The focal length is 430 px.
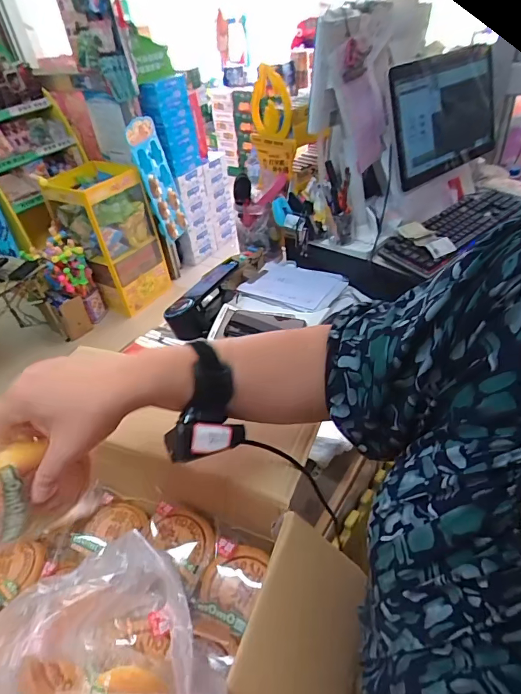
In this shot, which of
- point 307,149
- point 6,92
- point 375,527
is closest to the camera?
point 375,527

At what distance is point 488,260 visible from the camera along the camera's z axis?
27.7cm

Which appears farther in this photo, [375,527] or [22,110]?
[22,110]

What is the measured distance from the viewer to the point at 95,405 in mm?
346

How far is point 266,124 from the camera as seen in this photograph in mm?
1138

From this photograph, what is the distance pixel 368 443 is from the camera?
41.3 centimetres

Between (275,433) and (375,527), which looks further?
(275,433)

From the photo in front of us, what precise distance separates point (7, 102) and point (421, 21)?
2.201 meters

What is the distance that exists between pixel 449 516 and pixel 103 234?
248.9 centimetres

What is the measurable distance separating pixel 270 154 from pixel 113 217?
1.545 metres

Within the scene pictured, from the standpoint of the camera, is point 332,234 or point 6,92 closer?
point 332,234

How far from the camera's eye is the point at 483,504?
0.819ft

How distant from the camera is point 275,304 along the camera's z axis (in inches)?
39.77

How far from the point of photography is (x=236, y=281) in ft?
3.811

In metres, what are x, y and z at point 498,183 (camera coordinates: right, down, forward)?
(0.661, -0.454, 1.191)

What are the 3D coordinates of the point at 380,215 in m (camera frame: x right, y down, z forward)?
(0.283, -0.309, 1.012)

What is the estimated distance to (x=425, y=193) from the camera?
3.391ft

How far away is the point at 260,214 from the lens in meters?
1.164

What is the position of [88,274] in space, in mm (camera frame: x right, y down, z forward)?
(-1001, -422, 2525)

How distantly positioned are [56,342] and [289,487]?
94.57 inches

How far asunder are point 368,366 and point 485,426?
127 millimetres

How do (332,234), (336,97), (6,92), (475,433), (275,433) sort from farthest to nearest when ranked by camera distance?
(6,92) → (332,234) → (336,97) → (275,433) → (475,433)

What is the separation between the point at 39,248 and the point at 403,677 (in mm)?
2664
